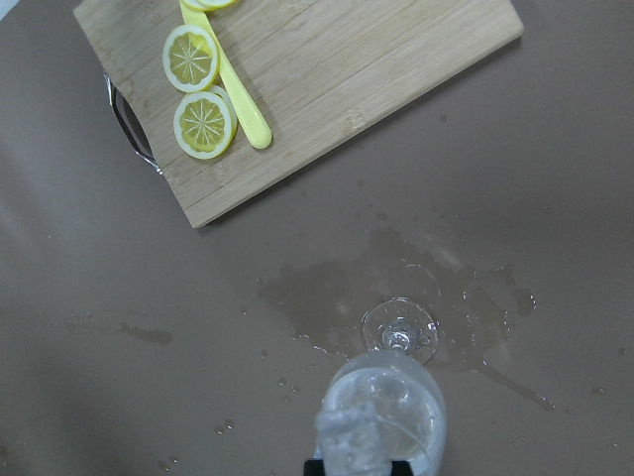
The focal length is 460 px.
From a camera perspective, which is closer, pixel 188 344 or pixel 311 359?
pixel 311 359

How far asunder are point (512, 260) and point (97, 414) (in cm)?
47.9

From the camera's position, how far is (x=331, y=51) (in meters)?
0.381

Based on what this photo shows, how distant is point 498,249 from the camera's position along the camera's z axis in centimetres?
38.9

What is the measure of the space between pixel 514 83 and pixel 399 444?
28.6 centimetres

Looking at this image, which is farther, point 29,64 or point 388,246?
point 29,64

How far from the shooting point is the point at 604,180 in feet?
1.183

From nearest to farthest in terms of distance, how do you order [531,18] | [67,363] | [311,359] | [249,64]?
[531,18], [249,64], [311,359], [67,363]

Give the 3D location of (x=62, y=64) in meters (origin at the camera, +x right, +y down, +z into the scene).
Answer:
(-0.260, -0.175, 0.465)

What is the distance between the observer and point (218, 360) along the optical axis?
0.475 metres

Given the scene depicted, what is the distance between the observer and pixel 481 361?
40.8cm

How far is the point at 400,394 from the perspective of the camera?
0.859ft

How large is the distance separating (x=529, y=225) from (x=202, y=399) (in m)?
0.366

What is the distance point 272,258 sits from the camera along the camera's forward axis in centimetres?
44.2

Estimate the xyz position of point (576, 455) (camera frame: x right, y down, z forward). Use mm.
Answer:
(226, 192, 399)

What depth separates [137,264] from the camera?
48.1cm

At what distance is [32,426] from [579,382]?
1.987 feet

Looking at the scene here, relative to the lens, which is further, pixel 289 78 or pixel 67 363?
pixel 67 363

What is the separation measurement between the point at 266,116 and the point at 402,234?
0.159 metres

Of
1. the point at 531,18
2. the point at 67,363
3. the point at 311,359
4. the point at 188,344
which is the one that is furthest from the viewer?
the point at 67,363

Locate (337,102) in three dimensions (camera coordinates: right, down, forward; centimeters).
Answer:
(1.6, -11.3, 38.7)

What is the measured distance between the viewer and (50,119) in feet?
1.575

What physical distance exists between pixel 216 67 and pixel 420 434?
0.326 meters
